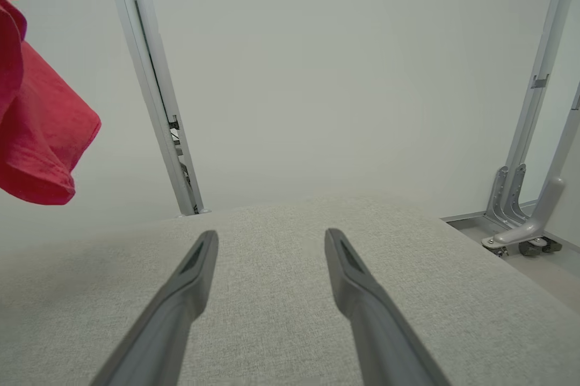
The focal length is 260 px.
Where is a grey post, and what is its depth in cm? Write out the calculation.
Pixel: (160, 106)
Edge pixels: (148, 110), (177, 102)
Apparent span = sqrt((177 - 148)^2 + (110 - 102)^2) = 30 px
Real span: about 7.0 cm
Depth = focal length * real span / apparent span = 260 * 7.0 / 30 = 60.7 cm
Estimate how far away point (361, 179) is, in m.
0.780
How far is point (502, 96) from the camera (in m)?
0.707
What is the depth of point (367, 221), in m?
0.377
